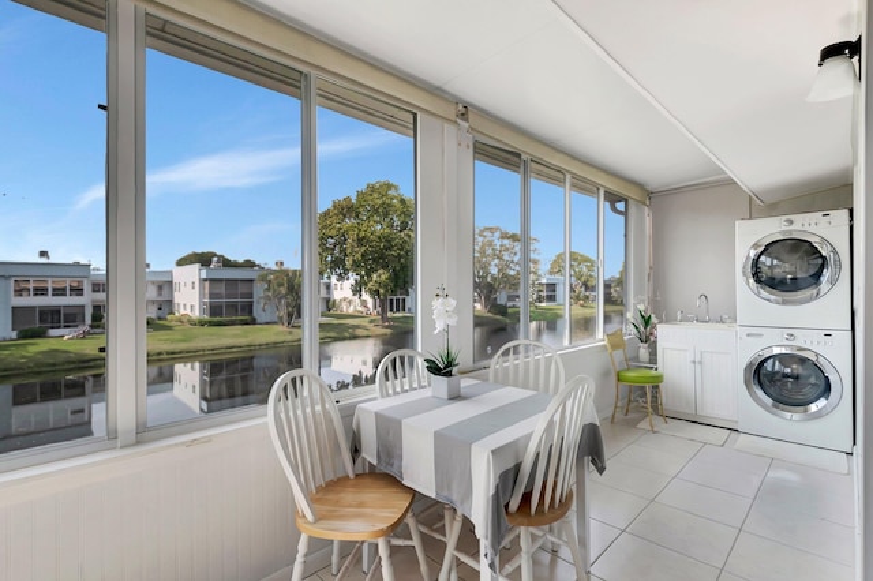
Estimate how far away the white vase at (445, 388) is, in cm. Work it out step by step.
Endpoints: (430, 387), (461, 387)
True size ≈ 15.1 cm
Apparent size = 461 - 430 = 31 px
Focal length ≈ 410 px
Depth = focal length × true size / apparent size = 410 × 15.1 / 31 = 199.7 cm
